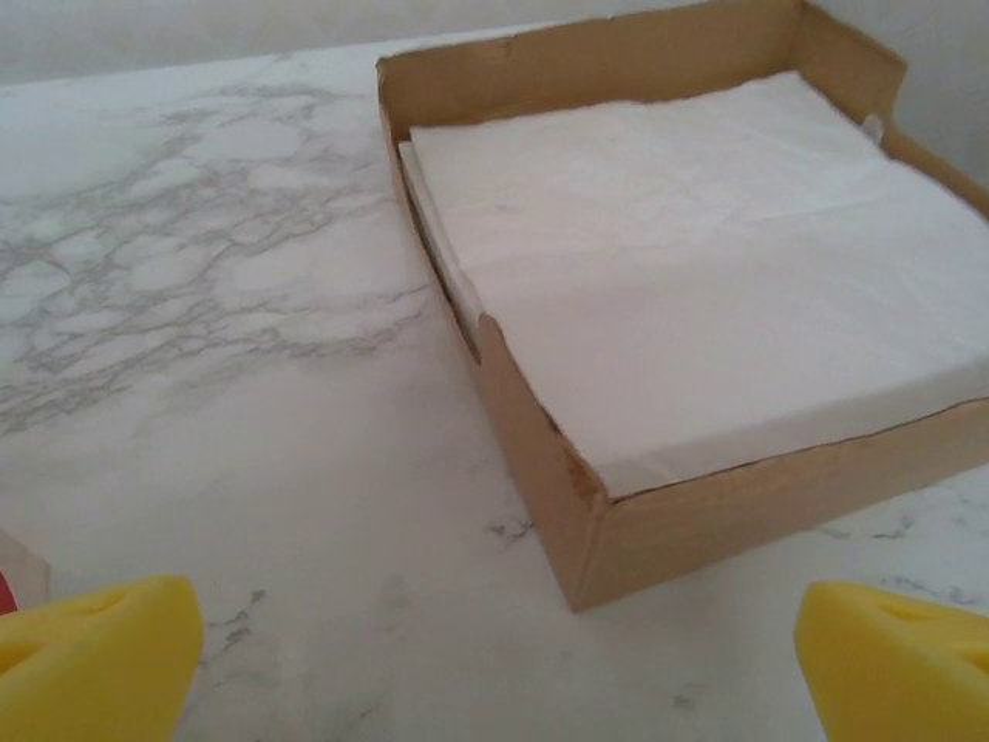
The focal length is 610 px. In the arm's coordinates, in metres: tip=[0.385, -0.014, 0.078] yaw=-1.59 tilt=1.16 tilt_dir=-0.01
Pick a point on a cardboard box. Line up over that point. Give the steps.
Cardboard box: pixel (609, 547)
Spot straight below the gripper: (504, 715)
Gap right in the picture ≈ 0.022 m
Gap up in the picture ≈ 0.022 m
Picture right, in the arm's axes = (cos(yaw), sin(yaw)) = (cos(-1.59), sin(-1.59)) = (-0.019, -1.000)
Picture up, in the arm's axes = (-sin(yaw), cos(yaw)) = (1.000, -0.019)
Move = gap right * picture right + gap up * picture up = 0.022 * (-0.019, -1.000) + 0.022 * (1.000, -0.019) = (0.022, -0.022) m
Target = tip + move = (0.385, -0.014) + (0.022, -0.022) = (0.407, -0.036) m
Length of the move = sqrt(0.022^2 + (-0.022)^2) = 0.031 m
Already lined up (within 0.02 m)? 0.031 >= 0.02, so no
